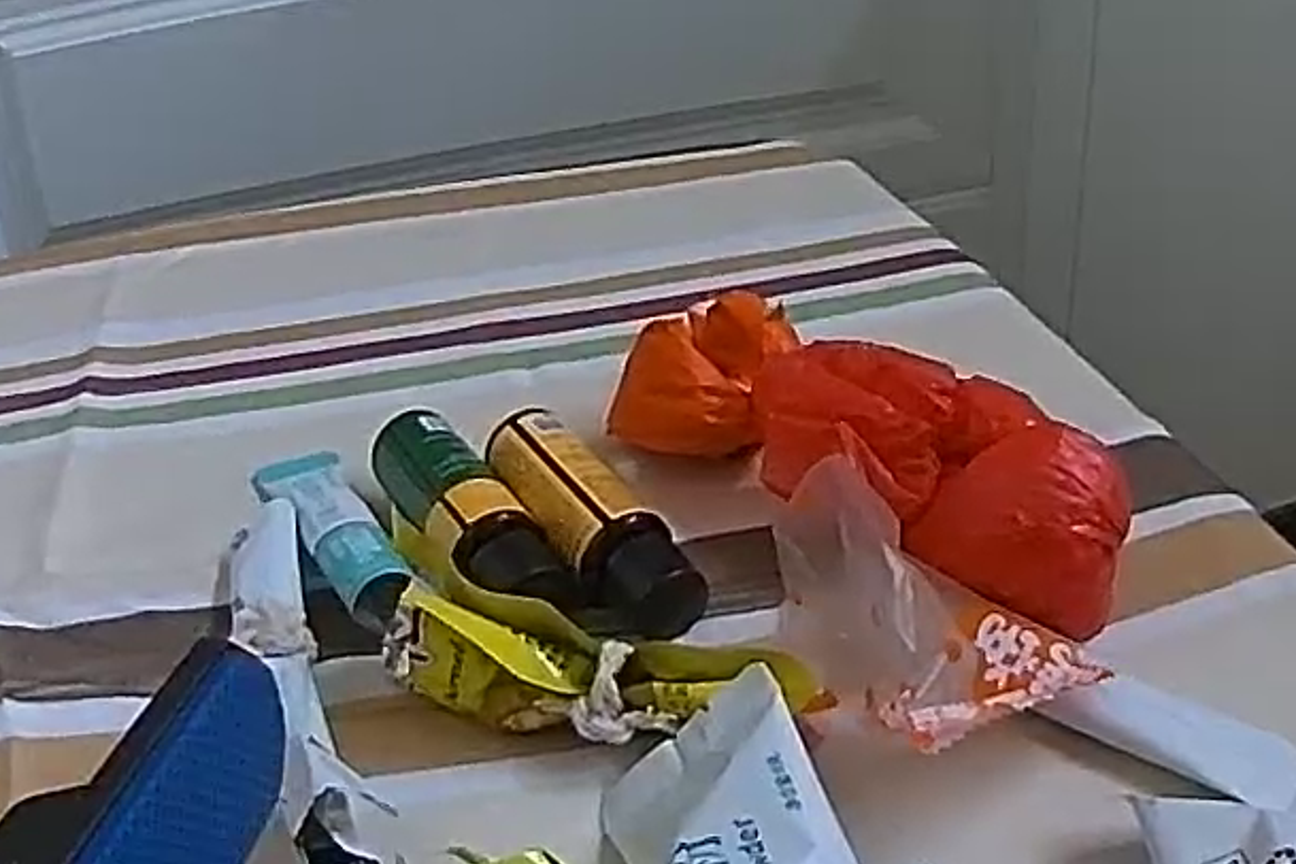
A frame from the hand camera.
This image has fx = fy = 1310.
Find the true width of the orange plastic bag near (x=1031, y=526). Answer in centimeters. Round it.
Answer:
4
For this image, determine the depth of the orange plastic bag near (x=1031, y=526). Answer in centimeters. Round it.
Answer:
25
